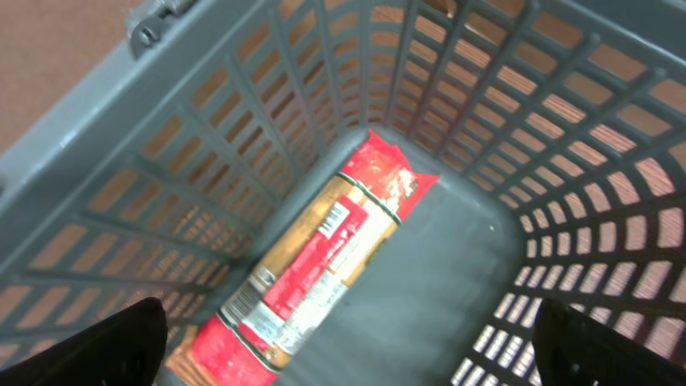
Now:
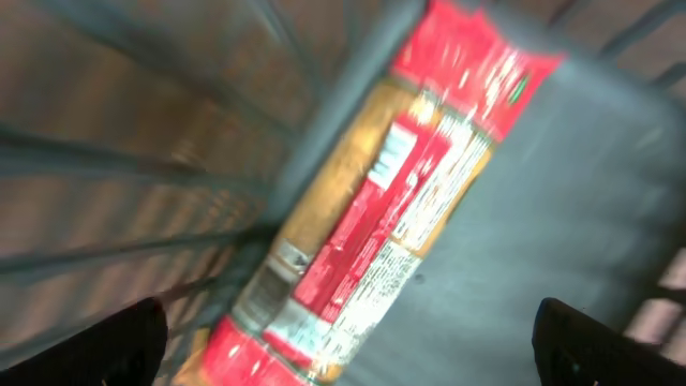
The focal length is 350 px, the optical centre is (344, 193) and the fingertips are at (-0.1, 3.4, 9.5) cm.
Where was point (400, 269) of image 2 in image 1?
[333, 291]
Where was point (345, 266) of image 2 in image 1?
[298, 283]
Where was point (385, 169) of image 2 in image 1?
[329, 227]
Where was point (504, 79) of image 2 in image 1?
[403, 183]
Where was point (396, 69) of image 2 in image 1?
[343, 170]
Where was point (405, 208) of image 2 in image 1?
[339, 251]
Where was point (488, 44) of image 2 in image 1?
[395, 163]
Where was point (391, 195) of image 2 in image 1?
[331, 242]
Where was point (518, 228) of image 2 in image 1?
[412, 277]
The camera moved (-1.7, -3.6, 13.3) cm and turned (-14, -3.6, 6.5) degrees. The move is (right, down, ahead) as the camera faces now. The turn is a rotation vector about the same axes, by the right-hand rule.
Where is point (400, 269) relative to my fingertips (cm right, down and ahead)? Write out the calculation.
In image 1: (333, 291)
Lens distortion: small
With the camera's turn undone = (333, 291) rotated by (14, 3.6, -6.5) degrees = (361, 203)
Disparity in y = 203 - 269 = -66 px
Pixels from centre = 203 - 193 = 10 px
Depth = (focal length · move down - pixels from centre · move ahead) / disparity = (350 · (-3.6) - 10 · 13.3) / (-66) = (-1260 - 133) / (-66) = -1393 / (-66) = 21.1 cm
Right of the camera = (x - centre x) · depth / focal length = (400 - 344) · 21.1 / 350 = 3.4 cm
Down from the camera = (y - centre y) · depth / focal length = (269 - 193) · 21.1 / 350 = 4.6 cm
Offset = (right, down, depth) - fingertips = (3.4, 4.6, 21.1) - (-0.1, 3.4, 9.5) = (3.5, 1.2, 11.6) cm
Would closing now pinch that exact spot? no
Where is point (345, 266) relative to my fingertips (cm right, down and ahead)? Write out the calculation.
In image 1: (298, 283)
Lens distortion: small
With the camera's turn undone = (298, 283) rotated by (14, 3.6, -6.5) degrees = (327, 199)
Disparity in y = 199 - 266 = -67 px
Pixels from centre = 199 - 193 = 6 px
Depth = (focal length · move down - pixels from centre · move ahead) / disparity = (350 · (-3.6) - 6 · 13.3) / (-67) = (-1260 - 79.8) / (-67) = -1339.8 / (-67) = 20.0 cm
Right of the camera = (x - centre x) · depth / focal length = (345 - 344) · 20.0 / 350 = 0.1 cm
Down from the camera = (y - centre y) · depth / focal length = (266 - 193) · 20.0 / 350 = 4.2 cm
Offset = (right, down, depth) - fingertips = (0.1, 4.2, 20.0) - (-0.1, 3.4, 9.5) = (0.2, 0.8, 10.5) cm
Would closing now pinch that exact spot? no
